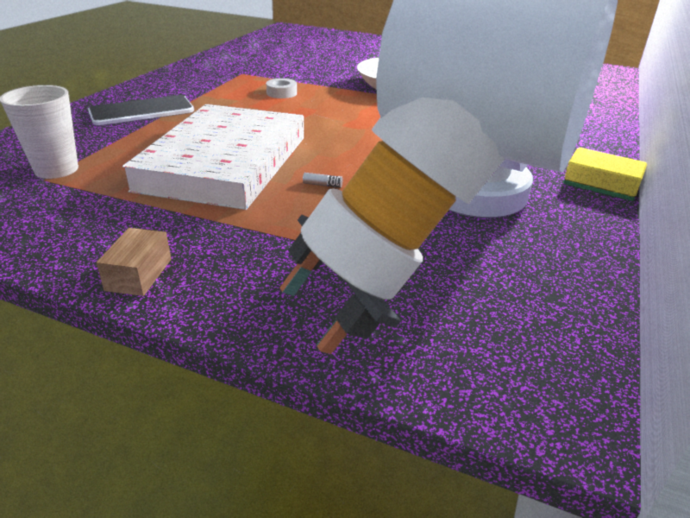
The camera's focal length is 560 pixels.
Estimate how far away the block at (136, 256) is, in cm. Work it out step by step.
Real span ≈ 7.2 cm
Opposite edges: (110, 291), (155, 231)
Span in pixels = √((155 − 110)² + (291 − 231)²) = 75 px
Distance = focal length × real span ÷ span in pixels = 560 × 7.2 ÷ 75 = 53.8 cm
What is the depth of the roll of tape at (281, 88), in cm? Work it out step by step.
Real span ≈ 5.2 cm
Opposite edges: (266, 88), (296, 88)
Span in pixels = 296 − 266 = 30 px
Distance = focal length × real span ÷ span in pixels = 560 × 5.2 ÷ 30 = 97.1 cm
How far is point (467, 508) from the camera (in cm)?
132.1
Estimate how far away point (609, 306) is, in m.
0.53
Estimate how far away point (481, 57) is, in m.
0.28
